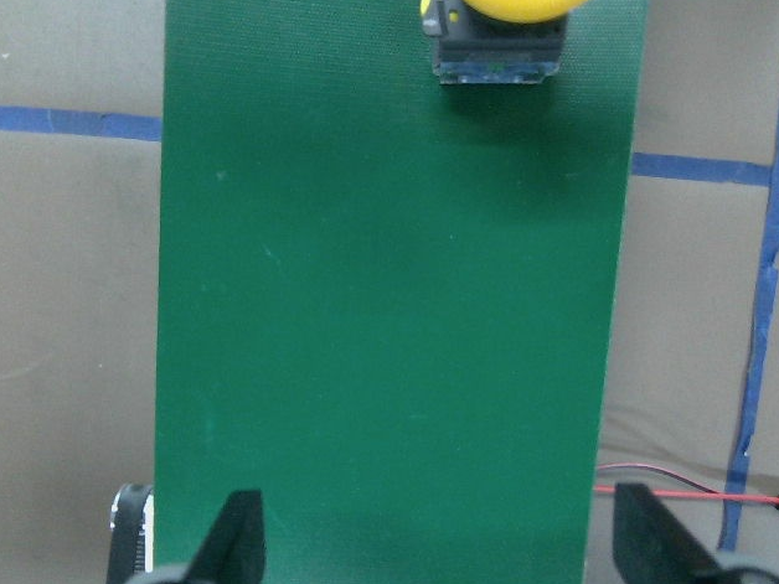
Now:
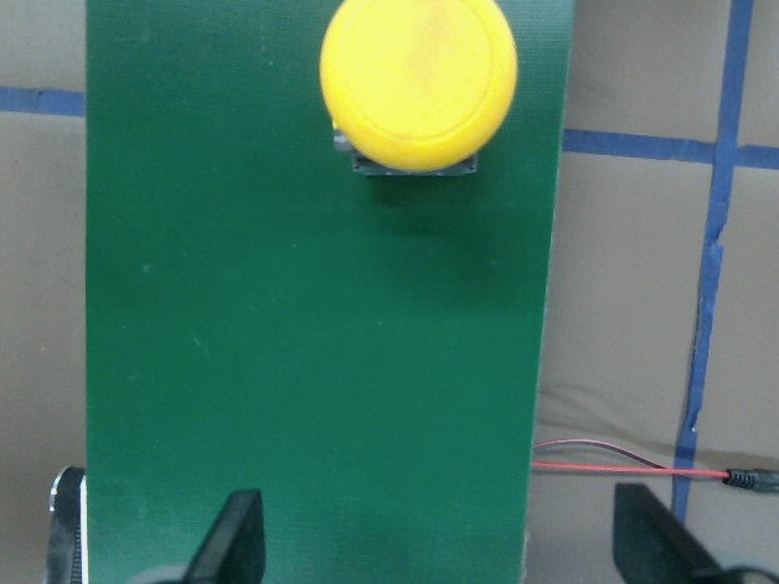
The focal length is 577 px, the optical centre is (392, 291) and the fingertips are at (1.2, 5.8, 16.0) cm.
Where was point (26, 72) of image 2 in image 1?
[90, 96]
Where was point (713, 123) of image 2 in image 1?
[770, 144]
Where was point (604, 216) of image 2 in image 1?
[661, 238]
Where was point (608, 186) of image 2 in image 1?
[666, 209]
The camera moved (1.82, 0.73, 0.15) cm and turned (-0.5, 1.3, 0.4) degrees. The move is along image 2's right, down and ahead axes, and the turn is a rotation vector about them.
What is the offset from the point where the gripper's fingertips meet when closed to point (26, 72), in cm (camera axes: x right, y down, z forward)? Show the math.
In image 1: (90, 96)
Lens distortion: small
With the camera's turn undone = (90, 96) rotated by (0.5, -1.3, -0.4) degrees = (71, 90)
Shift in x = 71 - 26 = 45 px
Pixels from centre = 71 - 392 = -321 px
Depth = (focal length · move right - pixels from centre · move ahead) / shift = (577 · 1.82 - (-321) · 0.15) / 45 = (1050.14 - (-48.15)) / 45 = 1098.29 / 45 = 24.4 cm
Right of the camera = (x - centre x) · depth / focal length = (26 - 392) · 24.4 / 577 = -15.5 cm
Down from the camera = (y - centre y) · depth / focal length = (72 - 291) · 24.4 / 577 = -9.3 cm
Offset = (right, down, depth) - fingertips = (-15.5, -9.3, 24.4) - (1.2, 5.8, 16.0) = (-16.7, -15.1, 8.4) cm
Between the fingers? no
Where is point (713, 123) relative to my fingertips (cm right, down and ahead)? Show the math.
In image 1: (770, 144)
Lens distortion: small
With the camera's turn undone = (770, 144) rotated by (0.5, -1.3, -0.4) degrees = (751, 138)
Shift in x = 751 - 713 = 38 px
Pixels from centre = 751 - 392 = 359 px
Depth = (focal length · move right - pixels from centre · move ahead) / shift = (577 · 1.82 - 359 · 0.15) / 38 = (1050.14 - 53.85) / 38 = 996.29 / 38 = 26.2 cm
Right of the camera = (x - centre x) · depth / focal length = (713 - 392) · 26.2 / 577 = 14.6 cm
Down from the camera = (y - centre y) · depth / focal length = (123 - 291) · 26.2 / 577 = -7.6 cm
Offset = (right, down, depth) - fingertips = (14.6, -7.6, 26.2) - (1.2, 5.8, 16.0) = (13.4, -13.4, 10.2) cm
Between the fingers? no
